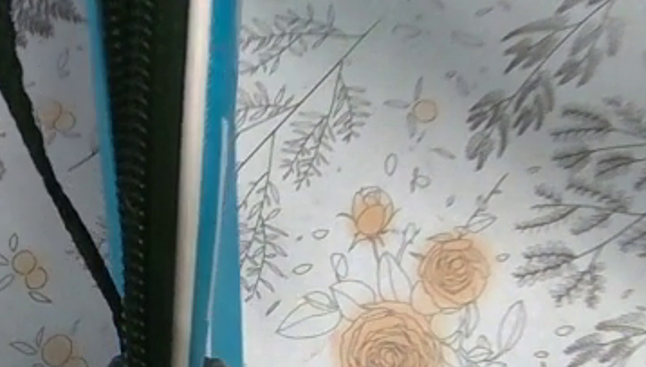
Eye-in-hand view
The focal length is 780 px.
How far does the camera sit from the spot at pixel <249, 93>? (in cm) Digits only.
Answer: 31.5
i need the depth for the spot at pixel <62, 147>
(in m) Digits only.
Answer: 0.299
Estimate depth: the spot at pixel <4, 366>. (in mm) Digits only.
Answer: 277
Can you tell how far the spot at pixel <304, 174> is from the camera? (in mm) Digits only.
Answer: 313
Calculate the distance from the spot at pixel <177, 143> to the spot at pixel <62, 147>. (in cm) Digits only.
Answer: 22.0
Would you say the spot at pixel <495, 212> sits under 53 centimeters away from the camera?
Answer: yes
